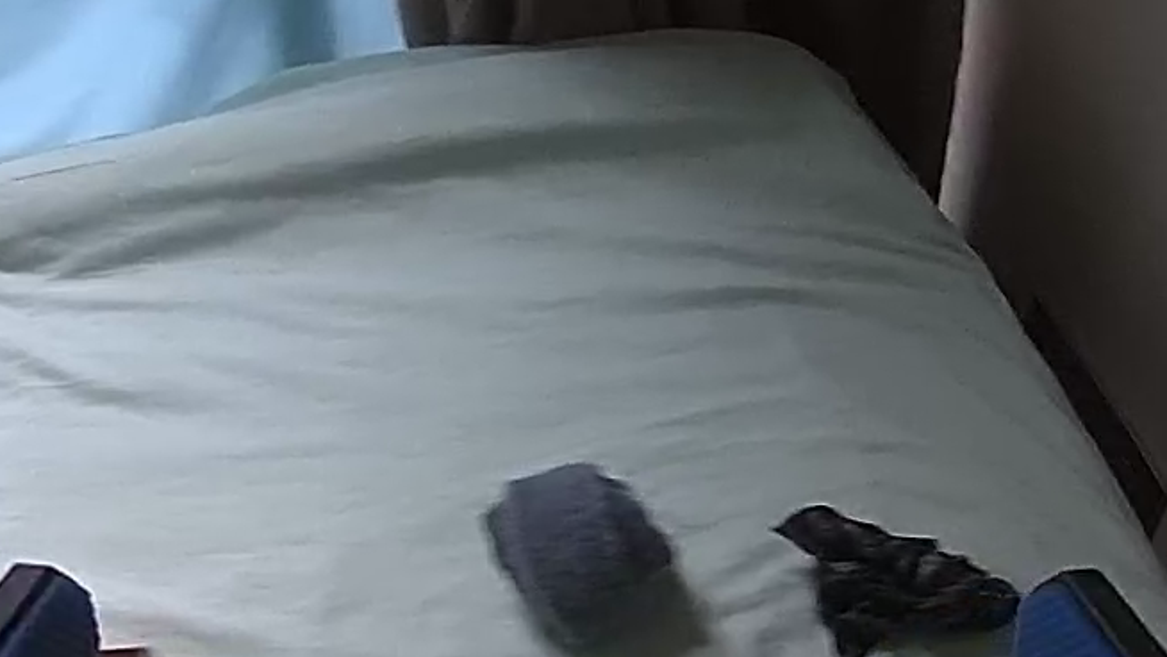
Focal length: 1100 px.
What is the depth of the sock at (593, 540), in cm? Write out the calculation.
Real size ≈ 7.2 cm
Endpoints: (518, 588), (644, 509)
Size in the image = √((644 - 518)² + (588 - 509)²) = 149 px
Depth = focal length × real size / size in the image = 1100 × 7.2 / 149 = 53.2 cm
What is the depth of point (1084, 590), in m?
0.10
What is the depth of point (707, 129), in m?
0.83
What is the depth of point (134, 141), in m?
0.84
